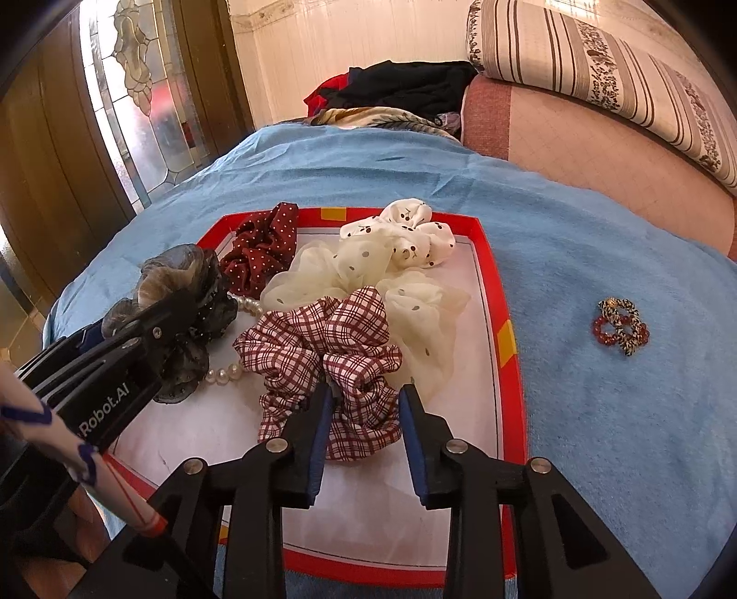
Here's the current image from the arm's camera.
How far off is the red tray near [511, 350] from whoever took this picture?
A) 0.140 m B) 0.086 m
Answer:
A) 0.140 m
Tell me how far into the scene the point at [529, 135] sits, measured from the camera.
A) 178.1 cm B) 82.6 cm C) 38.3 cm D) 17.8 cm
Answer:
C) 38.3 cm
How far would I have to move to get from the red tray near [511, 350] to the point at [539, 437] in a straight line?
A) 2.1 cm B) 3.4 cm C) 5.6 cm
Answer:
C) 5.6 cm
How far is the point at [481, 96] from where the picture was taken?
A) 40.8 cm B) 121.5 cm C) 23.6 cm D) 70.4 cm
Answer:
A) 40.8 cm
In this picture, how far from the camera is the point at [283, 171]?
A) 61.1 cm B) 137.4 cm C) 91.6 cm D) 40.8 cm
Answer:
D) 40.8 cm
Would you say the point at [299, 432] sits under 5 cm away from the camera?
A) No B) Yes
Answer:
A) No
